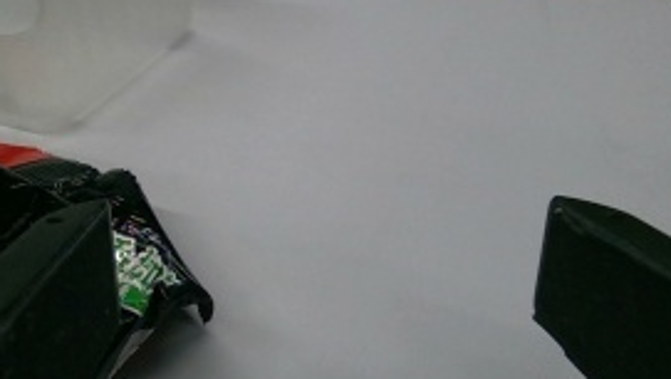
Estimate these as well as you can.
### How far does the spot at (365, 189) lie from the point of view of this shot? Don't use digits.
twenty-two centimetres

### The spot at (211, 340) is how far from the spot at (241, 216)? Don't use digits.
five centimetres

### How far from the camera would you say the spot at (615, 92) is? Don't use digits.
twenty-seven centimetres

